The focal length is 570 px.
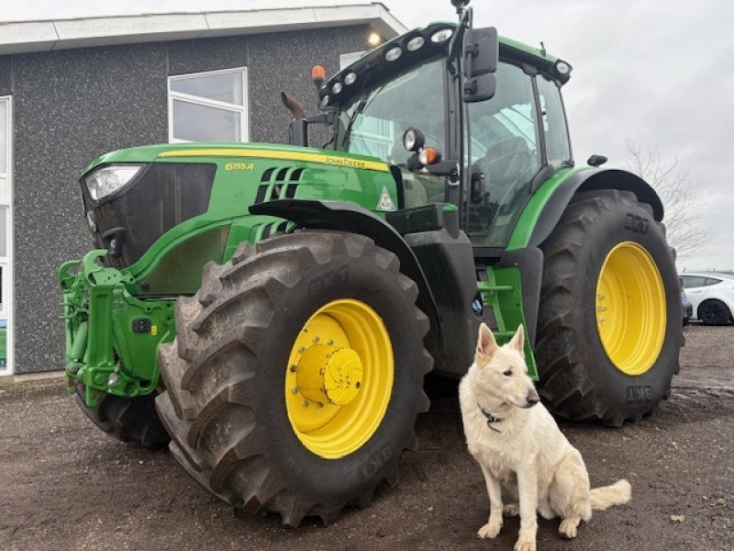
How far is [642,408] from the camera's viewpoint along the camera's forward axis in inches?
165

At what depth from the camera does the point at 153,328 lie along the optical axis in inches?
114

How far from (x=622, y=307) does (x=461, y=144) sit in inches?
80.5

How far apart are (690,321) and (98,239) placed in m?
15.5

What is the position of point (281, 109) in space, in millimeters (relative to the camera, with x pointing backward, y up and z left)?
(-9477, 2745, 1422)

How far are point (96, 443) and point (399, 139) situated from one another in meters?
3.18

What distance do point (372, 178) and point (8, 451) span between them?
330 centimetres

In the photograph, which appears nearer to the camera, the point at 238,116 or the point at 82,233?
the point at 82,233

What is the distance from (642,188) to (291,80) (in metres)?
6.43

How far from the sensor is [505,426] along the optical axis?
2.43 meters

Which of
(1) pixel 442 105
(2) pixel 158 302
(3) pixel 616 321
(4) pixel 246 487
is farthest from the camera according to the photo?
(3) pixel 616 321

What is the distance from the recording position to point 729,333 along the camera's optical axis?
1186 centimetres

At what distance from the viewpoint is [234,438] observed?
228cm

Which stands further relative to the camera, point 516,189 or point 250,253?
point 516,189

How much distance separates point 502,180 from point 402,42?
4.06 feet

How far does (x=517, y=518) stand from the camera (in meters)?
2.68

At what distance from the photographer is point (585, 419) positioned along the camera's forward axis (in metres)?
4.03

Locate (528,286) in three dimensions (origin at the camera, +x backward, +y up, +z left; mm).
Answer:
(-3799, -70, -1070)

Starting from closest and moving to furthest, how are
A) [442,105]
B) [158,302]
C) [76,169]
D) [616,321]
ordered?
[158,302] < [442,105] < [616,321] < [76,169]

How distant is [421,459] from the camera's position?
3.48 meters

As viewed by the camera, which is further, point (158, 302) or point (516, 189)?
point (516, 189)

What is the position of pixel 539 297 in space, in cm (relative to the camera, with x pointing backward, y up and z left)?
(-380, -14, -114)

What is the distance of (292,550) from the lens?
2.38 metres
